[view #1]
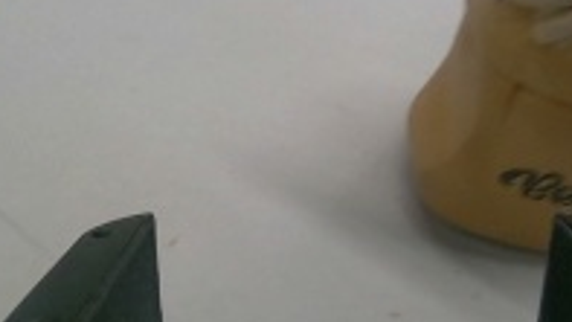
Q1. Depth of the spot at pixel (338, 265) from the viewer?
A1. The depth is 18.7 cm.

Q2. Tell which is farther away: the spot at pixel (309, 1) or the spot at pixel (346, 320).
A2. I'd go with the spot at pixel (309, 1).

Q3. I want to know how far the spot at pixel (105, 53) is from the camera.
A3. 25.2 cm, roughly.

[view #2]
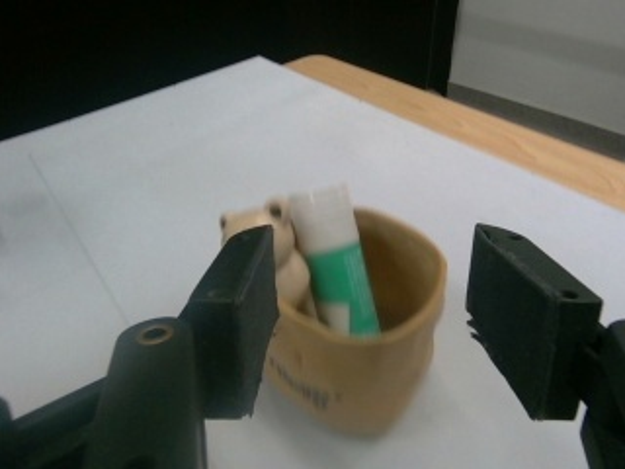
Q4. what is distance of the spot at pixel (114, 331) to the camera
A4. Close to 25.0 cm.

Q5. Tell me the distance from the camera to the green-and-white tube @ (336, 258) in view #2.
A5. Close to 16.9 cm.

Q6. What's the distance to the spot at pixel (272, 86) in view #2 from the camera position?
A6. That's 49.9 cm.

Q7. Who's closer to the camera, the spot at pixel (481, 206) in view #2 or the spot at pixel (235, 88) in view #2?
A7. The spot at pixel (481, 206) in view #2, I think.

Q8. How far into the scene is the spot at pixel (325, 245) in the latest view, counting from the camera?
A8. Looks like 16.8 cm.

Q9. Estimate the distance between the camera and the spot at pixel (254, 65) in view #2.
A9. Estimated at 55.6 cm.

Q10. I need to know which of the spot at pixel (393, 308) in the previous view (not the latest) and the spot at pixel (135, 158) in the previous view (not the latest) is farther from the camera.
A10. It's the spot at pixel (135, 158) in the previous view (not the latest).

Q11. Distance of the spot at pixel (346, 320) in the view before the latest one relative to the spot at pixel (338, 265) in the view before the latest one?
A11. Just about 1.9 cm.

